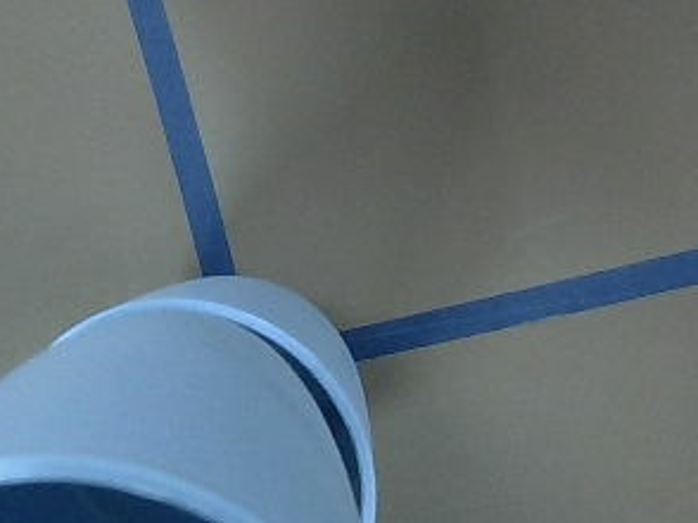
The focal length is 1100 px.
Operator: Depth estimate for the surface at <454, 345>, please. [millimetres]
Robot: approx. 323 millimetres
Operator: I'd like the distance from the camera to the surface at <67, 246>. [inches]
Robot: approx. 12.9 inches
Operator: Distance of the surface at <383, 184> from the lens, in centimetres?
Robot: approx. 31.7 centimetres
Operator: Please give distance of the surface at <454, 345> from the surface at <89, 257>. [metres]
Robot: approx. 0.111 metres
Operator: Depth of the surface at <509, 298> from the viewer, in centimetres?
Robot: approx. 32.0 centimetres
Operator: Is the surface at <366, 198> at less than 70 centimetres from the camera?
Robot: yes
